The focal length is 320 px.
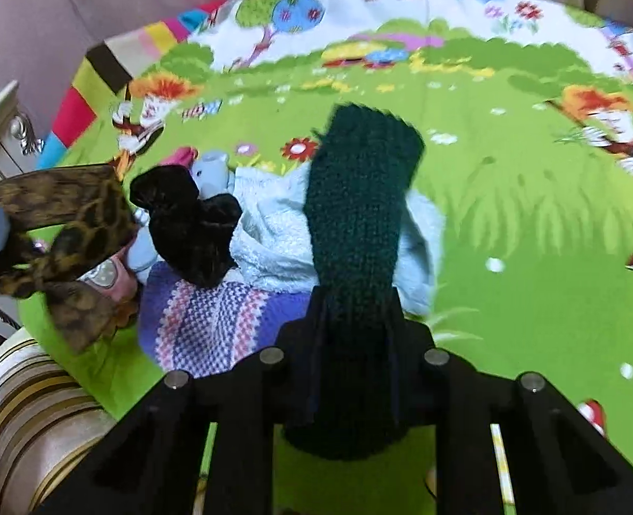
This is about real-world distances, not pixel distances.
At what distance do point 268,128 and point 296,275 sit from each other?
19.3 cm

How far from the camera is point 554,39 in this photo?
0.935 ft

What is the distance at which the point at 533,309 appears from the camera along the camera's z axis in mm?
156

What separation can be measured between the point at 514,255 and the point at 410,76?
0.795ft

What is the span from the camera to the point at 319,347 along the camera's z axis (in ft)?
0.285

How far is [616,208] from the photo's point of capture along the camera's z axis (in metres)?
0.165

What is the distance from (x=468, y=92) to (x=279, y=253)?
0.857 ft

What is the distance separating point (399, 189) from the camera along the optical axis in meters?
0.124

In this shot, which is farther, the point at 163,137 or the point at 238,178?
the point at 163,137

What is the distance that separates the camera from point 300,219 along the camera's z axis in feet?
0.657

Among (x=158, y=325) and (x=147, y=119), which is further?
(x=147, y=119)

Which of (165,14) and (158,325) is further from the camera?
(165,14)

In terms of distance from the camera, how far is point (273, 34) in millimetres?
457

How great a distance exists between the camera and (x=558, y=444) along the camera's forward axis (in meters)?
0.043

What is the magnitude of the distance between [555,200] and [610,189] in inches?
2.59

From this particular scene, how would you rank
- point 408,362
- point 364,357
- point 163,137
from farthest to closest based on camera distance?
point 163,137, point 364,357, point 408,362

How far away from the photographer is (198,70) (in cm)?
44.4

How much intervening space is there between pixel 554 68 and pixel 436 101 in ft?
0.664

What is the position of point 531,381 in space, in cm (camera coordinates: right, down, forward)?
(5.2, 3.3, 6.2)

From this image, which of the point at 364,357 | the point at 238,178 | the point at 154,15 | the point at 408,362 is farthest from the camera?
the point at 154,15

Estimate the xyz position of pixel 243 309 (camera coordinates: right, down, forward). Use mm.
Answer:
(-41, 30, 177)

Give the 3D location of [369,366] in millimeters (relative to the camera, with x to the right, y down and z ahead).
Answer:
(16, 37, 101)

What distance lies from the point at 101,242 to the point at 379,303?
0.096 m
